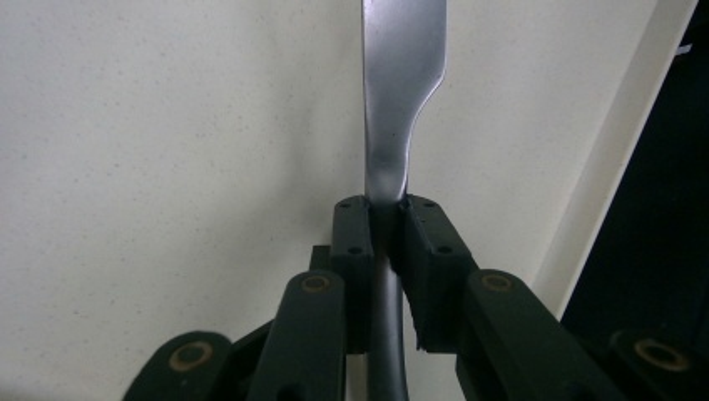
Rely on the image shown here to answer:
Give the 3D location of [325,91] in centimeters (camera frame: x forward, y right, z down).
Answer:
(12.5, -1.0, -3.8)

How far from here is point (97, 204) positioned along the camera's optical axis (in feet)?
0.348

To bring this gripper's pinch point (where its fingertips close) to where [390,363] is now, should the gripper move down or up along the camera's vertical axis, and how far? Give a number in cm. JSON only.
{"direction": "down", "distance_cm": 3.8}

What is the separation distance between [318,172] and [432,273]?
0.067 metres

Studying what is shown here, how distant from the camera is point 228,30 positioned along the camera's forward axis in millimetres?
113

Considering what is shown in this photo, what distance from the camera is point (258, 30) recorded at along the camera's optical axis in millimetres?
116

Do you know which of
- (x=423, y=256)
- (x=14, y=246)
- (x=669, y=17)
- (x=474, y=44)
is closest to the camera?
(x=423, y=256)

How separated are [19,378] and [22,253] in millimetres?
36

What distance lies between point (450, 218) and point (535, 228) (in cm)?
4.4

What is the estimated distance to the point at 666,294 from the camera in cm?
19.6

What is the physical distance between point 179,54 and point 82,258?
6.7cm

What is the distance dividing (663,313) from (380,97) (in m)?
0.210

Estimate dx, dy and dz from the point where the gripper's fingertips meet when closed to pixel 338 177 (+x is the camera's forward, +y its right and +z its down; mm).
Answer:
(17, -15, -16)

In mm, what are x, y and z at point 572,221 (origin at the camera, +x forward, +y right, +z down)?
(161, 97, 9)

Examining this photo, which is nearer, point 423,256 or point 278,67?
point 423,256

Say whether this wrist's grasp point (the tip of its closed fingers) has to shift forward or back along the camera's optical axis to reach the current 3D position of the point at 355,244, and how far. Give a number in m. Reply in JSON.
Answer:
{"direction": "back", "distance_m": 0.038}

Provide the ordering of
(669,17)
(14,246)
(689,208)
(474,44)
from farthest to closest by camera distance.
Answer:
1. (689,208)
2. (669,17)
3. (474,44)
4. (14,246)

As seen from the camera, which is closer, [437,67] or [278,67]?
[437,67]

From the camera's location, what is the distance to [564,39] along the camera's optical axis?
0.518 ft

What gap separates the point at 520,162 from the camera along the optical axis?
15.5 cm

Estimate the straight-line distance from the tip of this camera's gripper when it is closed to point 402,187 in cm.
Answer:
2.2

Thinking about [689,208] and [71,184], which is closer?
[71,184]

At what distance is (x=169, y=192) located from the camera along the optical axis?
11.2 cm

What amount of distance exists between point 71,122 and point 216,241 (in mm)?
53

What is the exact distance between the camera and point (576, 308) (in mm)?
197

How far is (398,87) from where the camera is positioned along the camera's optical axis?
8.9 centimetres

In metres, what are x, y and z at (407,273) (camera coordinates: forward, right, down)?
(0.091, 0.013, 0.018)
